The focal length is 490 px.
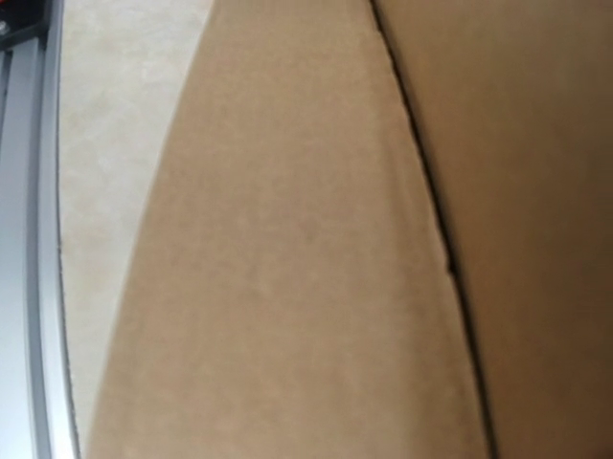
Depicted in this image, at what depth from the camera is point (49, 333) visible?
0.688 ft

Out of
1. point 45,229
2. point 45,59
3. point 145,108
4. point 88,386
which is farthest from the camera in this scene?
point 45,59

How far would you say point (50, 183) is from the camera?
25.7cm

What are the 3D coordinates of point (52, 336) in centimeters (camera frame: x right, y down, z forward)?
(-11.5, 4.9, 20.9)

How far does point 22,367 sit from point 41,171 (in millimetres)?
117

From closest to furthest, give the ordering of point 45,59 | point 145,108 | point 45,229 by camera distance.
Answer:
point 45,229, point 145,108, point 45,59

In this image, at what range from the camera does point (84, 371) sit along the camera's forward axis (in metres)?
0.199

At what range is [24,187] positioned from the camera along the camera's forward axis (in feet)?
0.843

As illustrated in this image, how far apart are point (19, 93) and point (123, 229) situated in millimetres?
157

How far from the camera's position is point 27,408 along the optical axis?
191 millimetres

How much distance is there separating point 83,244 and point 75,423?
0.291 ft

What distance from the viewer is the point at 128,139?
268 mm

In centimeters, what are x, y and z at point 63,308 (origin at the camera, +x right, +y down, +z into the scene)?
(-11.3, 3.7, 21.7)

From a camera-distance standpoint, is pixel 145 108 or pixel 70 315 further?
pixel 145 108

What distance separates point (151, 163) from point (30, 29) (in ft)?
0.630

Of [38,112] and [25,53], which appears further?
[25,53]

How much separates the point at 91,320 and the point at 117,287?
20 mm

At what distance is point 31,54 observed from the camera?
327mm

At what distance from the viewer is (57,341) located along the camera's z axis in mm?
207

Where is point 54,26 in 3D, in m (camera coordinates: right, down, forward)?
(-0.195, -0.160, 0.343)

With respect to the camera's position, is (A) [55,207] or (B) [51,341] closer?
(B) [51,341]

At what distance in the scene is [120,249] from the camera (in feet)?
0.755

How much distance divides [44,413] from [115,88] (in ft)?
0.651
